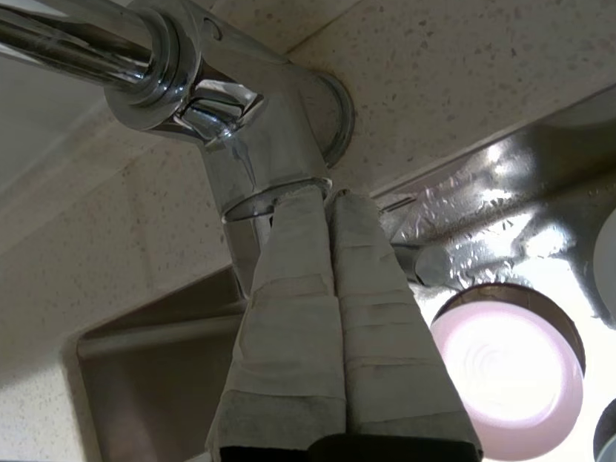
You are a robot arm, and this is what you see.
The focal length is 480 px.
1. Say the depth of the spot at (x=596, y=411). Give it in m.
0.372m.
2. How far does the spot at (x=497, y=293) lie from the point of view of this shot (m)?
0.406m.
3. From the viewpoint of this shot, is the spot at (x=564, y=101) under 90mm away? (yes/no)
No.
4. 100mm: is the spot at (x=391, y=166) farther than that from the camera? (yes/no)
Yes.
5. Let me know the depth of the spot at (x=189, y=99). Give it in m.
0.162m.
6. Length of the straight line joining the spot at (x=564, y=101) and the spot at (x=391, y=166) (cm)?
7.6cm.
